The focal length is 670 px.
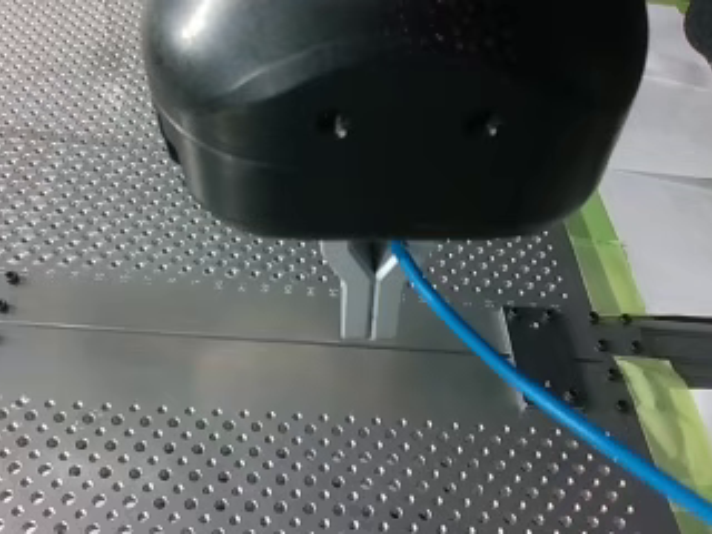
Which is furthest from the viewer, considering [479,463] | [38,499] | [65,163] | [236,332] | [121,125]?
[121,125]

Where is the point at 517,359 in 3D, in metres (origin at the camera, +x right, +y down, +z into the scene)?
(0.133, 0.077, 0.566)

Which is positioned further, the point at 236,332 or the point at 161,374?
the point at 236,332

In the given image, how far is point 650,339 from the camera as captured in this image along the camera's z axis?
613 millimetres

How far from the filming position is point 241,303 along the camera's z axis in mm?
565

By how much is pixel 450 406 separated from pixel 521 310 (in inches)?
4.86

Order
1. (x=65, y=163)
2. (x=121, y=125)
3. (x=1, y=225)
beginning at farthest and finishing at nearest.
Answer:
(x=121, y=125) → (x=65, y=163) → (x=1, y=225)

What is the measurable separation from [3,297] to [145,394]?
151mm

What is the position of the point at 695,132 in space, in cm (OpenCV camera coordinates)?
(41.8, -16.6, 86.8)

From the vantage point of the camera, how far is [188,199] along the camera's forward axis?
64.3 centimetres

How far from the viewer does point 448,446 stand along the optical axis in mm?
505

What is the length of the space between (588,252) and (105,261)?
0.451 m

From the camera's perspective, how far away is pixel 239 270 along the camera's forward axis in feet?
1.936

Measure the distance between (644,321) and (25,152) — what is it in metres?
0.603

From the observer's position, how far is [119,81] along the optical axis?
2.459 ft

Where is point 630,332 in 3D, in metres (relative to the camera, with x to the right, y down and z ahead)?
(0.241, 0.058, 0.609)

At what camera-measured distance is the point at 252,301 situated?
0.570 metres

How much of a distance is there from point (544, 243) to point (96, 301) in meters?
0.418

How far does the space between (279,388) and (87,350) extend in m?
0.151

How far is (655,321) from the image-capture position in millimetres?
627

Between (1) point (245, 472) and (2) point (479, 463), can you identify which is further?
(2) point (479, 463)

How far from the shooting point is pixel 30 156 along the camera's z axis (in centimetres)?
64.6
